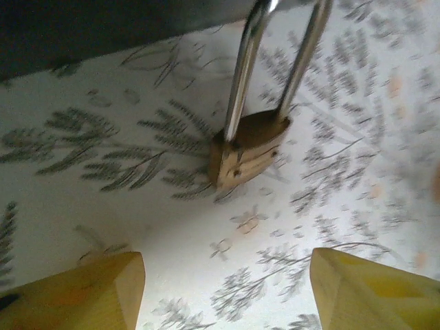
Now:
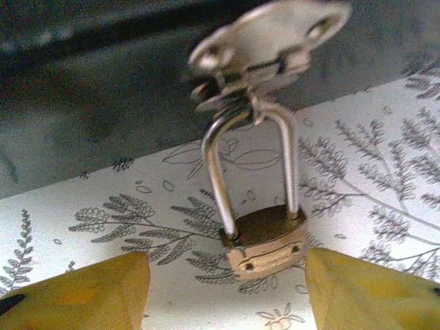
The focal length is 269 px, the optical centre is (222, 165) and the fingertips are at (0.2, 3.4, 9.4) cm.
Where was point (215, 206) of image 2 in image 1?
[186, 119]
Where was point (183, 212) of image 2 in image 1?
[152, 128]
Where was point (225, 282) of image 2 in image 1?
[202, 195]
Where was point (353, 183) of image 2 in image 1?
[302, 93]
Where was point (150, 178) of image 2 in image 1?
[107, 87]
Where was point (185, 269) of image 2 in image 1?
[160, 190]
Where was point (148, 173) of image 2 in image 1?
[104, 81]
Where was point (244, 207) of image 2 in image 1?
[214, 120]
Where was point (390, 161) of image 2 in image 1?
[325, 75]
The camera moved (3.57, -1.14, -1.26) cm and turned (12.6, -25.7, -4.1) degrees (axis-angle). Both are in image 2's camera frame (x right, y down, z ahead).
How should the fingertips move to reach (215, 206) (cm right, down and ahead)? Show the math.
Match in image 1: (186, 119)
Lens distortion: small
Corrected for the turn = (186, 119) rotated by (-12.6, 25.7, 4.1) degrees = (311, 181)
Shift in x = 311 − 215 = 96 px
Pixels from centre = 311 − 222 = 89 px
Depth = (focal length × move right − pixels from centre × move ahead) / shift = (269 × 3.57 − 89 × (-1.26)) / 96 = (960.33 − (-112.14)) / 96 = 1072.47 / 96 = 11.2 cm
Right of the camera = (x − centre x) × depth / focal length = (215 − 222) × 11.2 / 269 = -0.3 cm
Down from the camera = (y − centre y) × depth / focal length = (206 − 165) × 11.2 / 269 = 1.7 cm
From the fingertips = (right, down, depth) − fingertips = (-0.3, 1.7, 11.2) − (0.2, 3.4, 9.4) = (-0.5, -1.7, 1.8) cm
Would the fingertips close on that exact spot? no
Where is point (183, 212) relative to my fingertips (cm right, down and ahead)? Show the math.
Match in image 1: (152, 128)
Lens distortion: small
Corrected for the turn = (152, 128) rotated by (-12.6, 25.7, 4.1) degrees = (276, 188)
Shift in x = 276 − 183 = 93 px
Pixels from centre = 276 − 222 = 54 px
Depth = (focal length × move right − pixels from centre × move ahead) / shift = (269 × 3.57 − 54 × (-1.26)) / 93 = (960.33 − (-68.04)) / 93 = 1028.37 / 93 = 11.1 cm
Right of the camera = (x − centre x) × depth / focal length = (183 − 222) × 11.1 / 269 = -1.6 cm
Down from the camera = (y − centre y) × depth / focal length = (212 − 165) × 11.1 / 269 = 1.9 cm
From the fingertips = (right, down, depth) − fingertips = (-1.6, 1.9, 11.1) − (0.2, 3.4, 9.4) = (-1.8, -1.5, 1.7) cm
Would the fingertips close on that exact spot? no
